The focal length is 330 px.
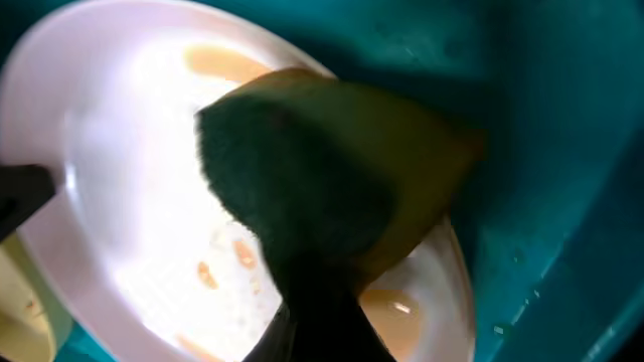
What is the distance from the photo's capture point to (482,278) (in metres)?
0.10

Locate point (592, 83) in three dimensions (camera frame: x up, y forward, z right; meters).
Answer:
(0.021, 0.072, 0.061)

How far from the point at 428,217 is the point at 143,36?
103mm

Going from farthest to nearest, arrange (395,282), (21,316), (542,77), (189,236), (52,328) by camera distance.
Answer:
(21,316)
(52,328)
(189,236)
(395,282)
(542,77)

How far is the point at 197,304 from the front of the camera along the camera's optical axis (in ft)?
0.51

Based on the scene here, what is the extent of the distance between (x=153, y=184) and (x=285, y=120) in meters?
0.08

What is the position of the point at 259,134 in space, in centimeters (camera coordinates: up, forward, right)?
(1.2, 8.8, -1.6)

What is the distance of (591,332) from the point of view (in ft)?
0.27

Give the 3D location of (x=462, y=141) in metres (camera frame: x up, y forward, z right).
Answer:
(0.010, 0.084, 0.037)

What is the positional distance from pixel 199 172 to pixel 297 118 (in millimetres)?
55

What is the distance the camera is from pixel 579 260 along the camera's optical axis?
84mm

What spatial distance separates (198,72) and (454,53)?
0.253ft

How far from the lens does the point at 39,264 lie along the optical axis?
6.05 inches

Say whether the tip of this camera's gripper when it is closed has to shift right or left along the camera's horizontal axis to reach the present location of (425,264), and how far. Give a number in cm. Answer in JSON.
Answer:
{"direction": "right", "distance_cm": 3.2}

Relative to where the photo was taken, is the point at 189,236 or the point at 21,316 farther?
the point at 21,316

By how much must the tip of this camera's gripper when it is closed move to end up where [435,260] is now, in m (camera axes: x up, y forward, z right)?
(0.011, 0.002, 0.035)

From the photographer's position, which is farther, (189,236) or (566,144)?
(189,236)

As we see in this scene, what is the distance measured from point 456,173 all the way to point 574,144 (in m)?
0.03

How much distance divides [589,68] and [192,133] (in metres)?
0.11

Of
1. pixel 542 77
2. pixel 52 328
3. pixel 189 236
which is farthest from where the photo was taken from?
pixel 52 328

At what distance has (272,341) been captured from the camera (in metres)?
0.06

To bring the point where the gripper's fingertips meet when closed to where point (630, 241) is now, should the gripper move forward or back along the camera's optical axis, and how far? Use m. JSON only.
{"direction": "back", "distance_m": 0.021}

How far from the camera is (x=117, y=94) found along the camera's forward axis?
0.12 metres

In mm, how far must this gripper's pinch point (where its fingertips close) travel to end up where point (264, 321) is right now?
59

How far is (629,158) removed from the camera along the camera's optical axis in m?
0.07

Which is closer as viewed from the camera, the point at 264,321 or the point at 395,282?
the point at 395,282

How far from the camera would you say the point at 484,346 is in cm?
11.1
